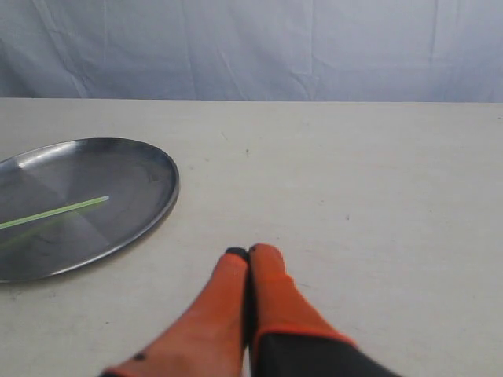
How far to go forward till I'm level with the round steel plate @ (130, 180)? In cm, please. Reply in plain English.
The axial distance from the jaws to the round steel plate @ (130, 180) is 34.4 centimeters.
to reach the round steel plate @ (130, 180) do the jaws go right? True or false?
false
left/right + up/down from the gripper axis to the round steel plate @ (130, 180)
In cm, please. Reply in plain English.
In the gripper frame, pointing the fingers straight at the round steel plate @ (130, 180) calls for a shift of 14.3 centimeters left and 10.4 centimeters down.
